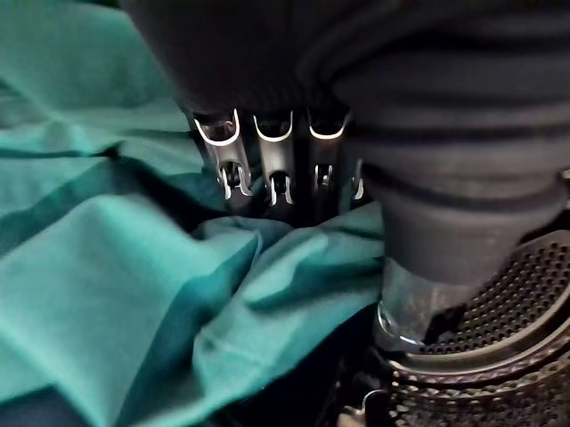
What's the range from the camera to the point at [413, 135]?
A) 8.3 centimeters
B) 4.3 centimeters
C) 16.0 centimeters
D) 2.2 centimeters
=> B) 4.3 centimeters
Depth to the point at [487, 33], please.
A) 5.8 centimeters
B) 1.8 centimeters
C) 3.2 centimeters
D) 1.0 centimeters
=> C) 3.2 centimeters
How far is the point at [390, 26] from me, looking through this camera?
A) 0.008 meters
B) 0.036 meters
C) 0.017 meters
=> B) 0.036 meters
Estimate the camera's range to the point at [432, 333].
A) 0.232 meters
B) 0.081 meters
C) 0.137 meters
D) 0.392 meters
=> B) 0.081 meters
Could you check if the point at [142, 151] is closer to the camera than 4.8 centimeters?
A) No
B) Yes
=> A) No
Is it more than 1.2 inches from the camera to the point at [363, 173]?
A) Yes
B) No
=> A) Yes
